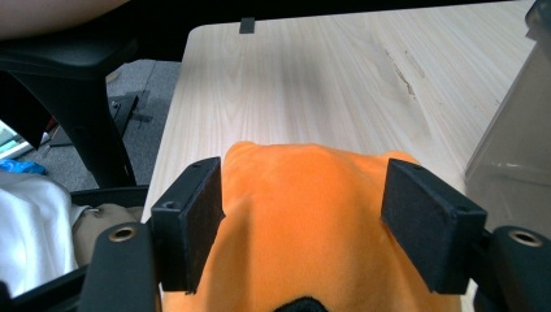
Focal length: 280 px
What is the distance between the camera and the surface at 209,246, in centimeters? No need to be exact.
roughly 9 cm
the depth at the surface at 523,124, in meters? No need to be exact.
roughly 0.16 m
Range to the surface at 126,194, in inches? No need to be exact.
roughly 18 in
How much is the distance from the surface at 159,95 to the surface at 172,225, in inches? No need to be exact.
roughly 59 in
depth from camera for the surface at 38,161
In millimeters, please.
roughly 1146 mm
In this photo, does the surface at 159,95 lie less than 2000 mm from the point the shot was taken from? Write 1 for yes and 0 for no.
1
